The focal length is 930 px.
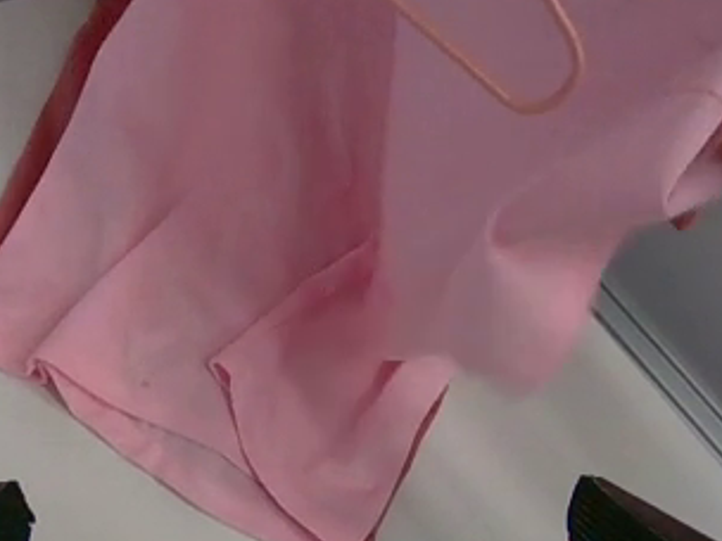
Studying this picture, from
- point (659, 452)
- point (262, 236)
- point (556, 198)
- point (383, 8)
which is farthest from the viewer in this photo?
point (659, 452)

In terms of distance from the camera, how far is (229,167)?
2.099 feet

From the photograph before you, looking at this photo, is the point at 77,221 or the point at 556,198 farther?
the point at 77,221

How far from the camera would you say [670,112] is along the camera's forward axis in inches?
14.60

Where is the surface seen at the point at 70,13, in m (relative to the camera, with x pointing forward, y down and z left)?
(0.687, -0.185, 0.212)

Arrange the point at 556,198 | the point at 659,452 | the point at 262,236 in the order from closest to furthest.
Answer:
the point at 556,198, the point at 262,236, the point at 659,452

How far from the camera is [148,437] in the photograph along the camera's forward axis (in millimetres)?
514

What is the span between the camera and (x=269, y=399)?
54.1 cm

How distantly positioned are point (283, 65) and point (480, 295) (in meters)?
0.255

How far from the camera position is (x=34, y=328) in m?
0.520

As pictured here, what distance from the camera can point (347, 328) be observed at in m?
0.587

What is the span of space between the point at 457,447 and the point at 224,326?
17.6cm

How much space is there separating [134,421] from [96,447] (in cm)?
2.7

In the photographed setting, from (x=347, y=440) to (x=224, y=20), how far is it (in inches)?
10.76

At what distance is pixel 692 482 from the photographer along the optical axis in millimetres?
686

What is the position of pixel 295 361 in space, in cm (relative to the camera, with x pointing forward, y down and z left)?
(56.2, 5.6, 4.0)

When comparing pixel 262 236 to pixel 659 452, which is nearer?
pixel 262 236

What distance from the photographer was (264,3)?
1.921ft

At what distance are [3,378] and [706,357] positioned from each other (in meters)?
0.578

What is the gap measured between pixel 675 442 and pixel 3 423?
48.5 cm

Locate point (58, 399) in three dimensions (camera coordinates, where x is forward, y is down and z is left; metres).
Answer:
(0.507, 0.072, 0.170)

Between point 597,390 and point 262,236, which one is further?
point 597,390

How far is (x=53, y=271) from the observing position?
54.9 centimetres
